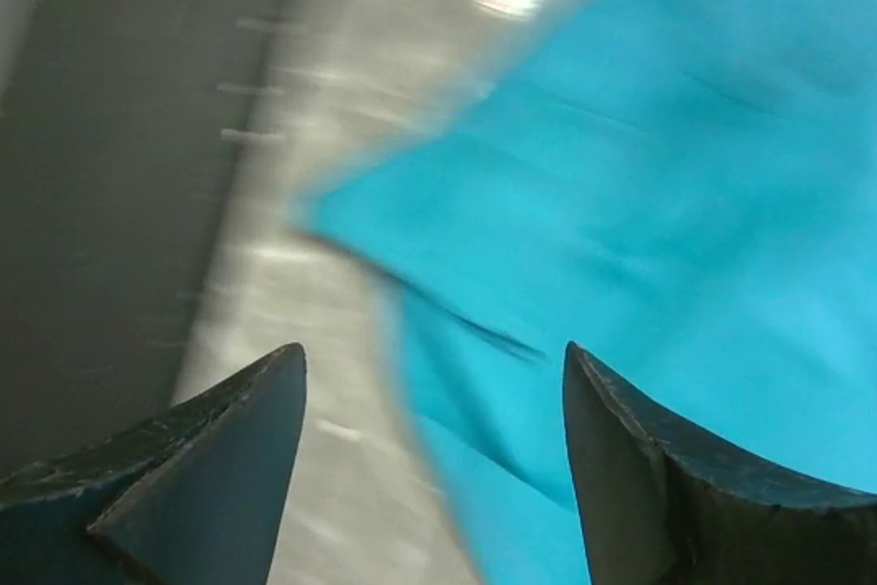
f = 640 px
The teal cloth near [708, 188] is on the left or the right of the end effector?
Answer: right
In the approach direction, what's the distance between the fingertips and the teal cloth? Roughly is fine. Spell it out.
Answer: twenty centimetres
